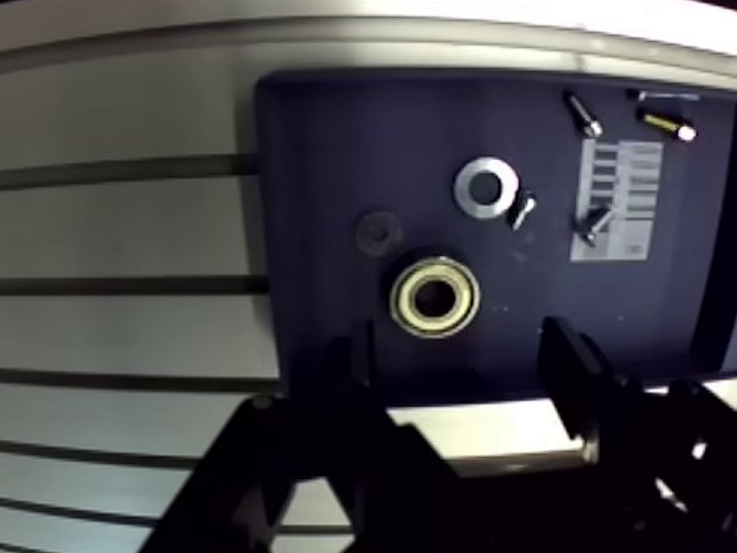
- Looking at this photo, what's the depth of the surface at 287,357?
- ~211 mm
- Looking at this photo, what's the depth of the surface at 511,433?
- ~269 mm
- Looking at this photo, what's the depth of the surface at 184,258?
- ~225 mm
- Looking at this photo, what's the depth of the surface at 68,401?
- ~254 mm
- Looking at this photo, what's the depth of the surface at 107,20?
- ~184 mm
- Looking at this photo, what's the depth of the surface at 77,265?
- ~224 mm
